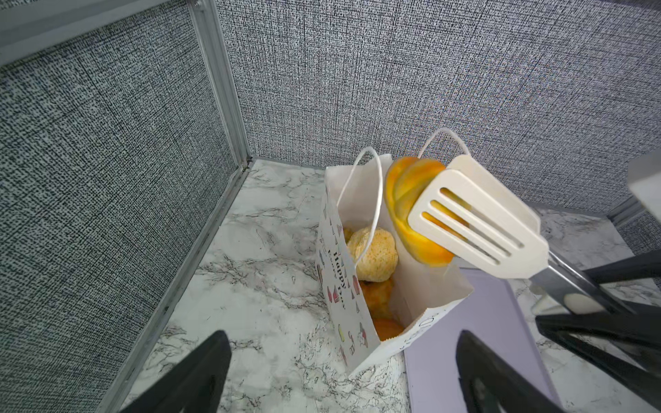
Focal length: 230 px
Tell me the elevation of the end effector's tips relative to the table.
Approx. 0.378 m.
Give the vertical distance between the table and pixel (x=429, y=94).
Approx. 0.235 m.
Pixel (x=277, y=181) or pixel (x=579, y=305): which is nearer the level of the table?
Pixel (x=277, y=181).
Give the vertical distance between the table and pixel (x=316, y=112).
Approx. 0.148 m.
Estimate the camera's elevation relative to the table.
Approx. 0.482 m.
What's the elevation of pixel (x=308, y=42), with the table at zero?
Approx. 0.301 m.
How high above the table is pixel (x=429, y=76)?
Approx. 0.273 m.
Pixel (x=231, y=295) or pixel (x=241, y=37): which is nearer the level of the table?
Pixel (x=231, y=295).
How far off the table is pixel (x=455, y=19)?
Approx. 0.375 m.
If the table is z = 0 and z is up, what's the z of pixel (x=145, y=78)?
Approx. 0.282 m.
